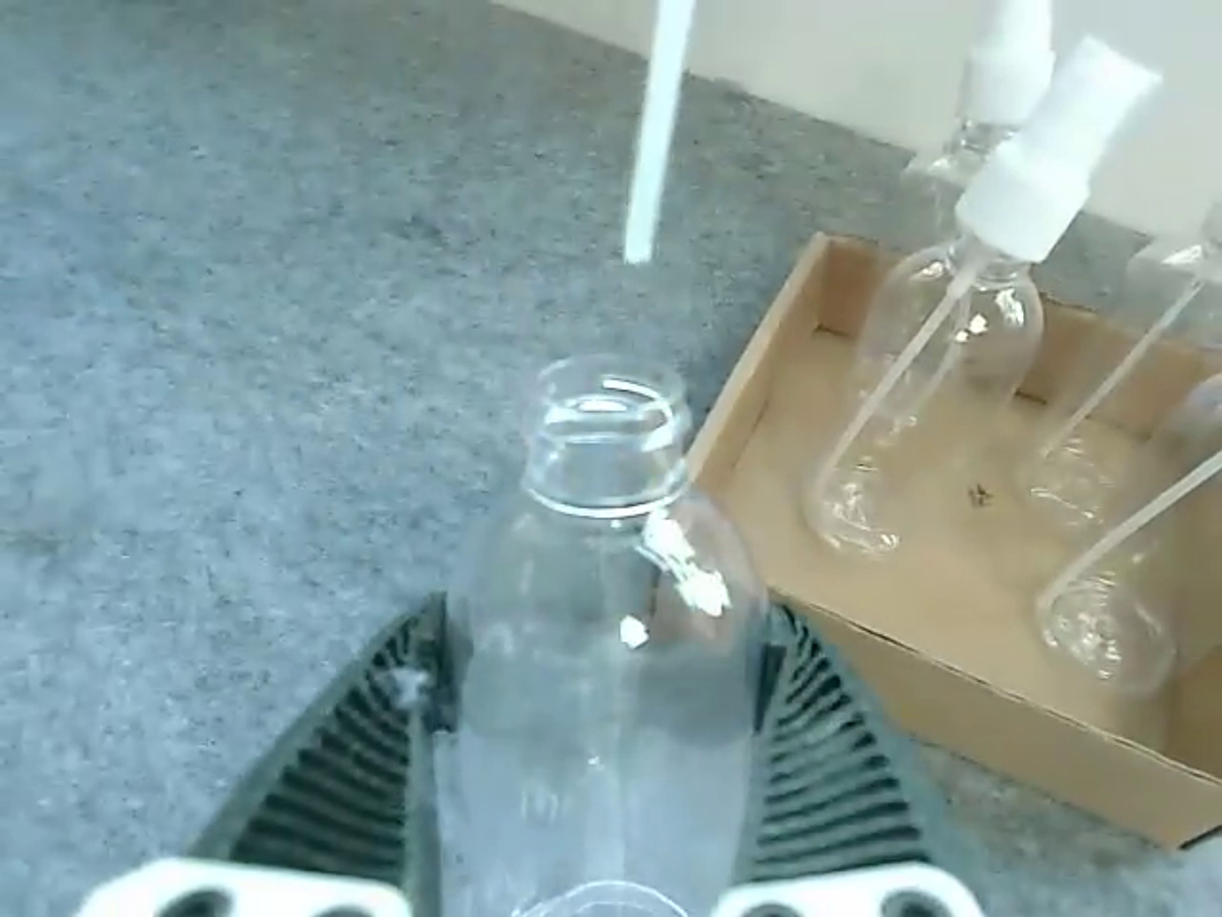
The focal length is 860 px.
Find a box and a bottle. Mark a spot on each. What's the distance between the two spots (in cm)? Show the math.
Box: at (898, 660), depth ≈ 20.5 cm
Bottle: at (606, 633), depth ≈ 10.9 cm
Offset in the image plane ≈ 7.1 cm
Depth offset = 20.5 − 10.9 = 9.6 cm
Straight-line distance = √(offset in the image plane² + depth offset²) = √(7.1² + 9.6²) = 11.9 cm
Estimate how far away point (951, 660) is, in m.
0.24
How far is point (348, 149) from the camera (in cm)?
39.5
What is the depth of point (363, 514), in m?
0.26
